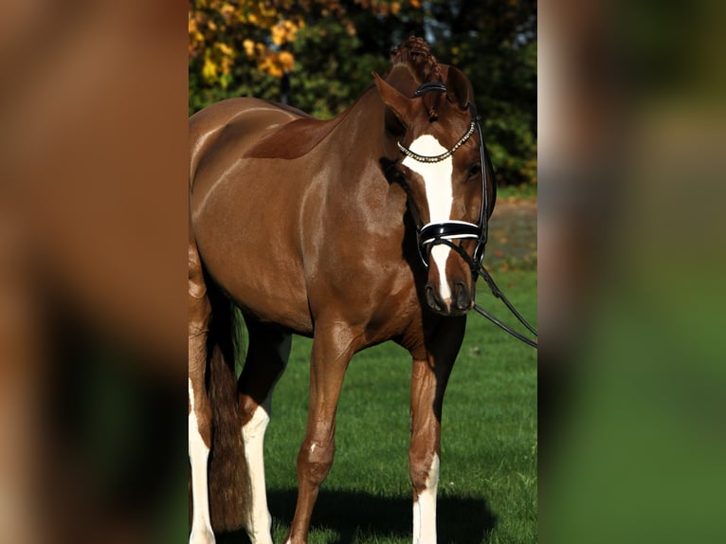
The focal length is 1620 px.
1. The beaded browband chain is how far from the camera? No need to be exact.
Approximately 15 feet.
